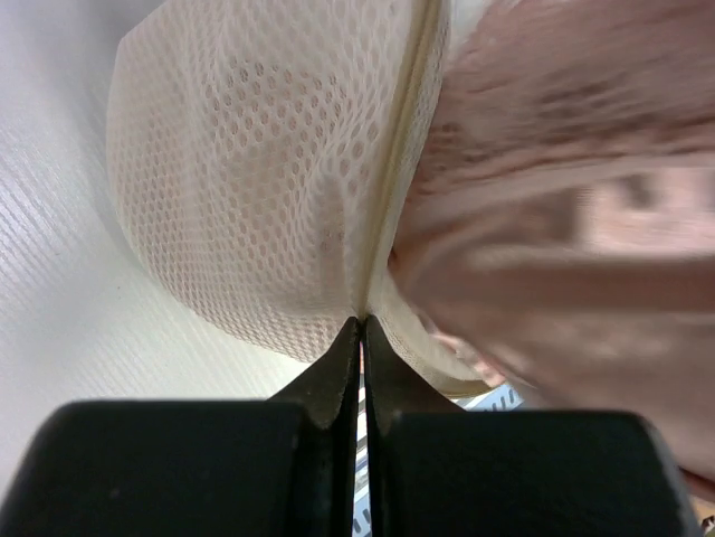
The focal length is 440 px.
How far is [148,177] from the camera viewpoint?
0.575 ft

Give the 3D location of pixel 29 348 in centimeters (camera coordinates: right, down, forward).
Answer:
(-15.3, 3.6, 19.8)

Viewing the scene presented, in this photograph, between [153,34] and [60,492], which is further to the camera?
[153,34]

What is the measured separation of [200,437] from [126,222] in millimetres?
178

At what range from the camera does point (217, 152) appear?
0.160m

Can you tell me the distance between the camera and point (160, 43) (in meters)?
0.163

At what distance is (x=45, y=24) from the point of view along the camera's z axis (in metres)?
0.172

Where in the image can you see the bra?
[559, 214]

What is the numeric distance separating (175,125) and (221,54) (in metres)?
0.033

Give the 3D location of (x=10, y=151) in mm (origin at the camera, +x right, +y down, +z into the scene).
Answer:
(-144, -48, 176)

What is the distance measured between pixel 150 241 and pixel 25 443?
0.399 feet

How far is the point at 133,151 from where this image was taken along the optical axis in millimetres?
175

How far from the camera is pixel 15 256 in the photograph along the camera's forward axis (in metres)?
0.186

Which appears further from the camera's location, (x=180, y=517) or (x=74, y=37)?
(x=74, y=37)

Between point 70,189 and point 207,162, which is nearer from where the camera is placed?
point 207,162

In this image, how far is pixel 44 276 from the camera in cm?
19.3

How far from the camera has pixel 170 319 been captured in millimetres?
227
